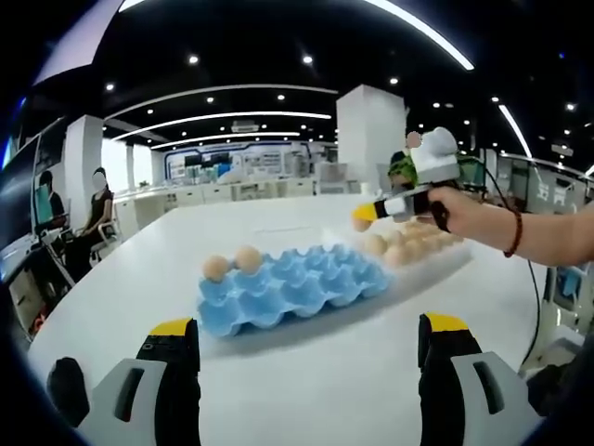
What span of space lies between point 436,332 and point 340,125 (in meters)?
4.579

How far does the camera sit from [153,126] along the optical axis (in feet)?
12.855

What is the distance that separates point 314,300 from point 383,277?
0.332ft

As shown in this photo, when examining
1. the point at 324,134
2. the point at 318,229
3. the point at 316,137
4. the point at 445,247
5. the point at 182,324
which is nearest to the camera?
the point at 182,324

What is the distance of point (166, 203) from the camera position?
298.7cm

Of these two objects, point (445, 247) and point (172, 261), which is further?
point (172, 261)

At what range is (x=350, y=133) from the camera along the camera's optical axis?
3.626 metres

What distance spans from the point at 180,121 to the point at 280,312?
6.108 m

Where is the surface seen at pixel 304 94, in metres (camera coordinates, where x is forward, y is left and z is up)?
(4.000, 0.000, 3.215)

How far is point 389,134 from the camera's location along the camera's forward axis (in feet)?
10.888

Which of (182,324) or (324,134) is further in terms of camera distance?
(324,134)

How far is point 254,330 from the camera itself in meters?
0.194

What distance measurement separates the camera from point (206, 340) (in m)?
0.170

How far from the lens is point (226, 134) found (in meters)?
5.486

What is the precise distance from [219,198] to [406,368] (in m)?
2.809

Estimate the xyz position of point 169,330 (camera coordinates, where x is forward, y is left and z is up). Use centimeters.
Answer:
(7.6, 7.2, -5.5)

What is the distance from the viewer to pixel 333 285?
237 mm

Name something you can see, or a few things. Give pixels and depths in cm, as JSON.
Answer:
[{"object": "white tray", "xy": [436, 255], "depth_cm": 29.2}, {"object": "white table", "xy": [316, 367], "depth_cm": 14.7}, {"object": "blue egg tray", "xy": [291, 289], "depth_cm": 22.3}]
